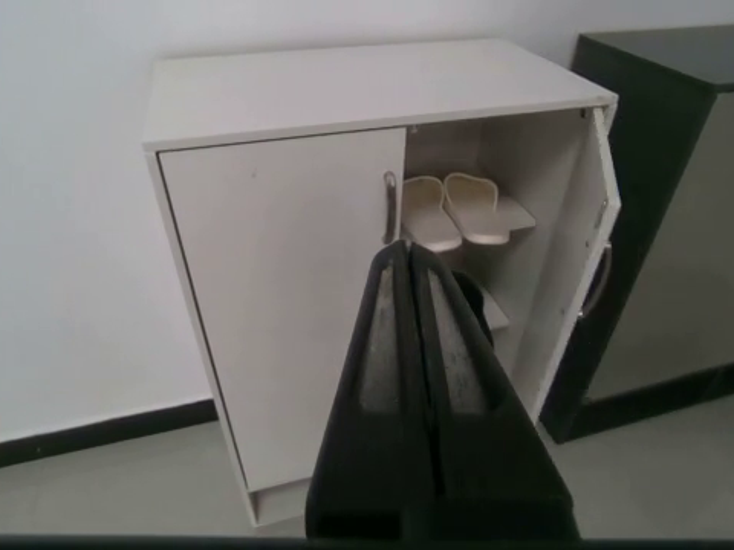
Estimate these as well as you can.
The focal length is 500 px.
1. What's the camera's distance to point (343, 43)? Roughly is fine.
Roughly 778 millimetres.
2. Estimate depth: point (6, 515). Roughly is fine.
Roughly 1024 millimetres.
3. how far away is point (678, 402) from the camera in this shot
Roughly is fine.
Roughly 1274 millimetres.
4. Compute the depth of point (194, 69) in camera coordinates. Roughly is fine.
Roughly 671 millimetres.
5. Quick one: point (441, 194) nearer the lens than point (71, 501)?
Yes.
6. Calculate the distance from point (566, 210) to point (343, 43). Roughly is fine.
Roughly 420 millimetres.
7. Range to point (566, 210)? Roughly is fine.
Roughly 719 millimetres.
